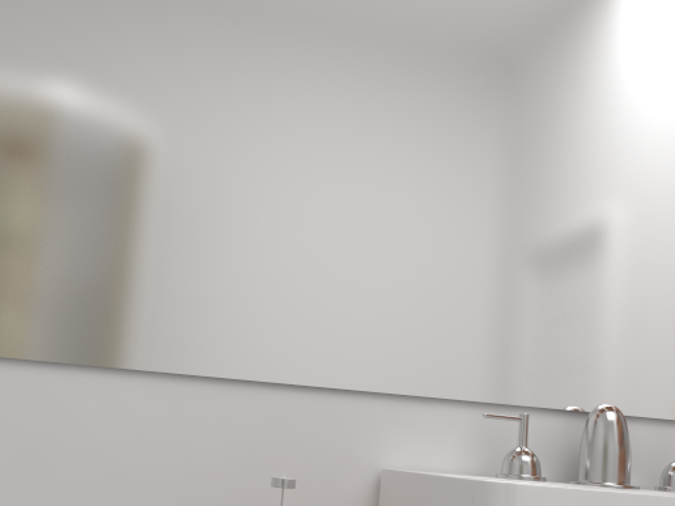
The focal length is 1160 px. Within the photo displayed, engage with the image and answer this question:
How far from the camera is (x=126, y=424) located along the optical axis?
1.79 m

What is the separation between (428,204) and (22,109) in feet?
2.19

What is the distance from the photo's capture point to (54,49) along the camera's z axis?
1844mm

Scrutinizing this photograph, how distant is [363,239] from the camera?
1.89 m

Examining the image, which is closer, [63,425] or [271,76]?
[63,425]

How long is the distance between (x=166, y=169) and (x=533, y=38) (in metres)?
0.67

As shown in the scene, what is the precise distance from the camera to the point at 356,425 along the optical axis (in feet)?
6.08

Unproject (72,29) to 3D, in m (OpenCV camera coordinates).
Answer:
(-0.42, -0.36, 1.85)

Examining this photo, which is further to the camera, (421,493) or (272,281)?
(272,281)

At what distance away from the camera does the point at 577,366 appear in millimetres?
1931

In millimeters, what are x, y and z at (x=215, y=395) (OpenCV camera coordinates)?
(-192, 223, 1818)

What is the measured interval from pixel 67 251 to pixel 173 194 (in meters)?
0.19

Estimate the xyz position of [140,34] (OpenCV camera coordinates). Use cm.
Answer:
(-32, -35, 188)

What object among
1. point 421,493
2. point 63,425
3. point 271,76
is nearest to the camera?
point 421,493

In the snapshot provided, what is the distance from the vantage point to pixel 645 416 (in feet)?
6.37

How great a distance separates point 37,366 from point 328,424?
46cm

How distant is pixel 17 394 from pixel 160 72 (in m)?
0.55

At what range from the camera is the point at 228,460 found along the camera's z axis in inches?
71.1

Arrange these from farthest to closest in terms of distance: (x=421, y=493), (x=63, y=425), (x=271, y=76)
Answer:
(x=271, y=76), (x=63, y=425), (x=421, y=493)

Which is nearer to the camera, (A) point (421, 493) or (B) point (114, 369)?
(A) point (421, 493)

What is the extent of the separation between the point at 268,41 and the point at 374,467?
716mm

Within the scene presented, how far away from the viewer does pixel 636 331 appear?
6.43ft

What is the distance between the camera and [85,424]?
1.77m
